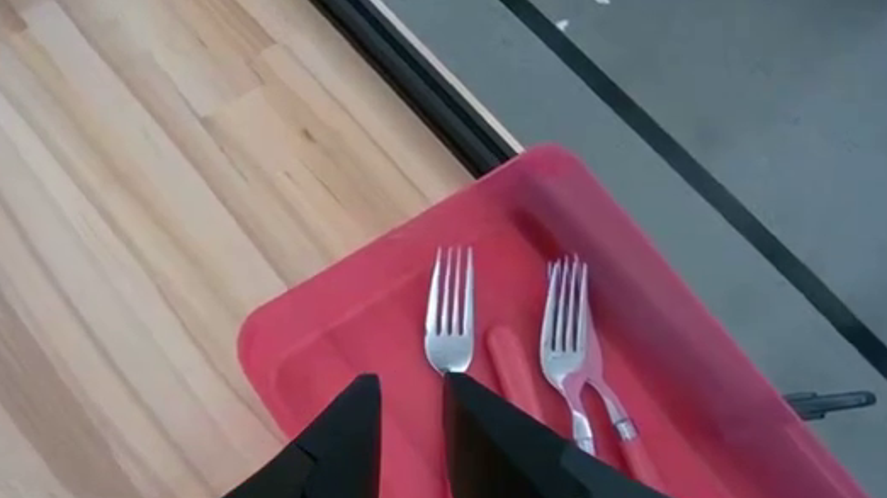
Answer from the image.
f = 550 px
The red tray at (736,451): left or right of the hand?
(A) right
(B) left
-> A
Should the jaws be shifted right to match up with the plain grey fork at (449,310)?
(A) No
(B) Yes
-> B
gripper pushed 33 cm where it points... still short of the red tray at (736,451)?
(A) No
(B) Yes
-> A
How far must the jaws travel forward to reach the level of the plain grey fork at (449,310)?
(A) 44.8 cm
(B) 70.7 cm
(C) 18.0 cm
(D) 28.4 cm
-> C
